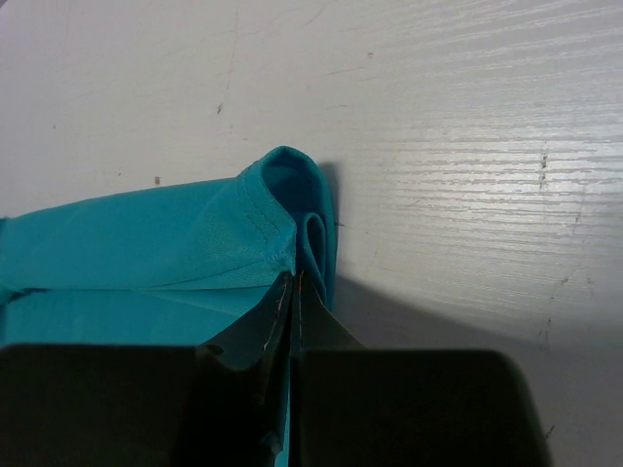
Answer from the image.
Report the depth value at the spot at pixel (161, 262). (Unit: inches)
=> 8.3
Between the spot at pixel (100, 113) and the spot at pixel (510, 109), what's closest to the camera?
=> spot at pixel (510, 109)
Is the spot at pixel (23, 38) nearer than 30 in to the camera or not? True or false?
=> True.
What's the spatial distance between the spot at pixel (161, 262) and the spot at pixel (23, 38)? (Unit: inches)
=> 15.9
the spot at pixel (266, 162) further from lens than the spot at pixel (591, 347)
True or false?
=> True.
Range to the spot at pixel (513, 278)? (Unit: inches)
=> 4.5
